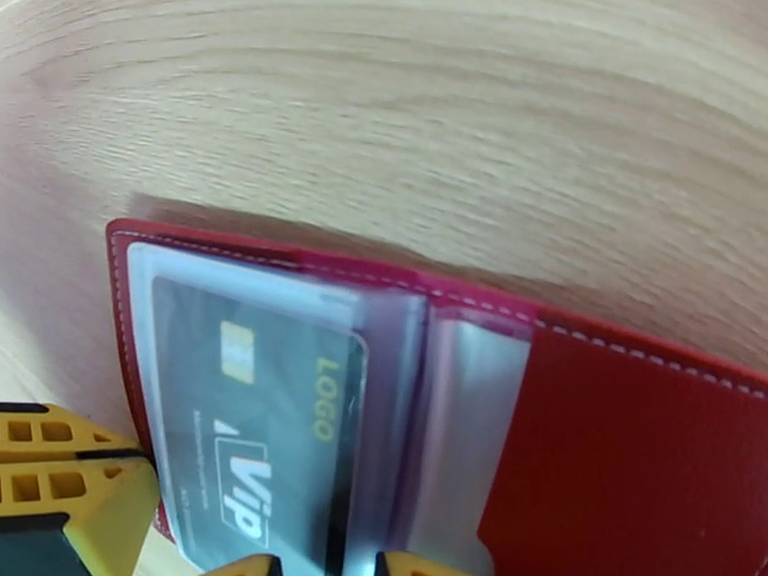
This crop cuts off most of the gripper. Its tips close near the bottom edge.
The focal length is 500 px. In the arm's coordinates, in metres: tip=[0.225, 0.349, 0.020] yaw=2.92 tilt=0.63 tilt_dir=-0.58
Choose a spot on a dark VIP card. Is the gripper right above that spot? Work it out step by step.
Dark VIP card: pixel (261, 386)
Spot straight below the gripper: (344, 563)
Error right in the image ≈ -0.017 m
Error up in the image ≈ 0.036 m
Image right, in the arm's axes = (cos(yaw), sin(yaw)) = (cos(2.92), sin(2.92)) = (-0.976, 0.220)
Image up, in the arm's axes = (-sin(yaw), cos(yaw)) = (-0.220, -0.976)
Move = error right × image right + error up × image up = -0.017 × (-0.976, 0.220) + 0.036 × (-0.220, -0.976) = (0.009, -0.039) m
Goal = tip + move = (0.225, 0.349) + (0.009, -0.039) = (0.234, 0.310) m
Length of the move = √(0.009² + (-0.039)²) = 0.040 m
Lined up (within 0.02 m)? 0.040 ≥ 0.02, so no
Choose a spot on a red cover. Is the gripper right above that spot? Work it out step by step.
Red cover: pixel (629, 514)
Spot straight below the gripper: (344, 563)
Error right in the image ≈ 0.051 m
Error up in the image ≈ 0.025 m
Image right, in the arm's axes = (cos(yaw), sin(yaw)) = (cos(2.92), sin(2.92)) = (-0.976, 0.220)
Image up, in the arm's axes = (-sin(yaw), cos(yaw)) = (-0.220, -0.976)
Move = error right × image right + error up × image up = 0.051 × (-0.976, 0.220) + 0.025 × (-0.220, -0.976) = (-0.055, -0.013) m
Goal = tip + move = (0.225, 0.349) + (-0.055, -0.013) = (0.170, 0.336) m
Length of the move = √((-0.055)² + (-0.013)²) = 0.057 m
Lined up (within 0.02 m)? 0.057 ≥ 0.02, so no
